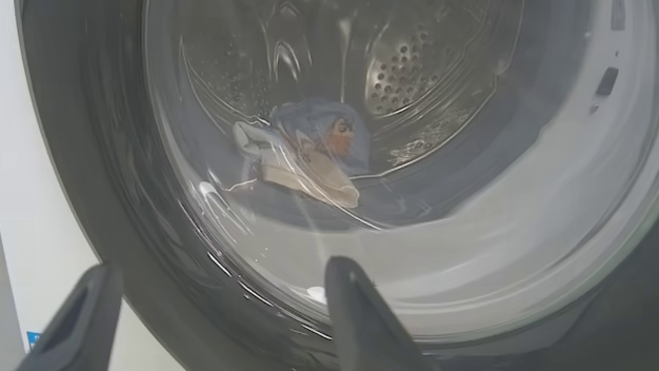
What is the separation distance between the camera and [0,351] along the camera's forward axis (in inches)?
23.21

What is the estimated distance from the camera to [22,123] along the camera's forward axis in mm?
373

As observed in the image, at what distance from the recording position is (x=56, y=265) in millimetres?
441

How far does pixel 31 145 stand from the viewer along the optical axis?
0.382 m

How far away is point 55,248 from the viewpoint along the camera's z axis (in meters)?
0.431

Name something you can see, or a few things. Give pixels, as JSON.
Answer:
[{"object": "glass", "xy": [312, 152]}]
